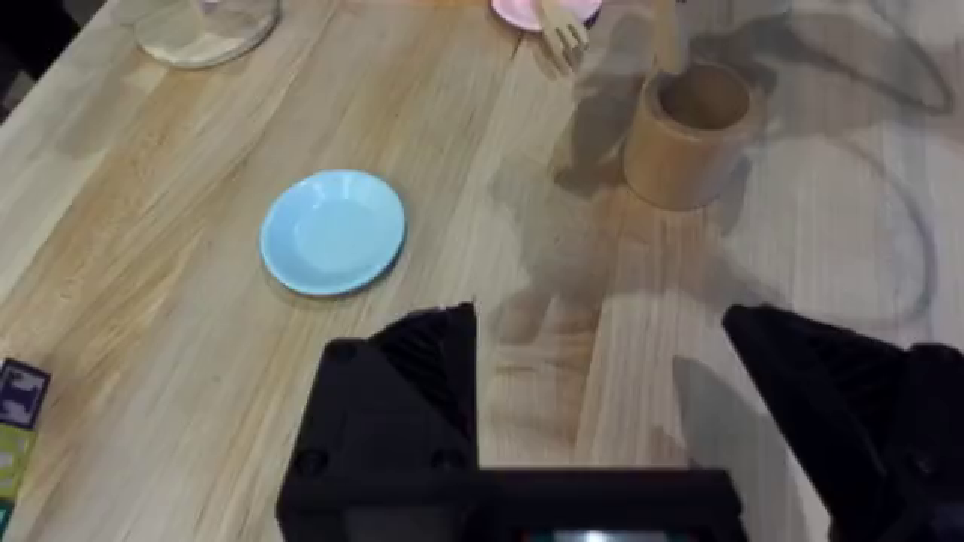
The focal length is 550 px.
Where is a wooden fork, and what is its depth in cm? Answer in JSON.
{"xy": [564, 29], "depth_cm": 35.1}
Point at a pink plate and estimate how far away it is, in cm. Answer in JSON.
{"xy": [520, 21], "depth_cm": 36.6}
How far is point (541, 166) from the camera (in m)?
0.33
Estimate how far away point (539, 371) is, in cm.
27.0
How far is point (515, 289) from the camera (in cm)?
29.0
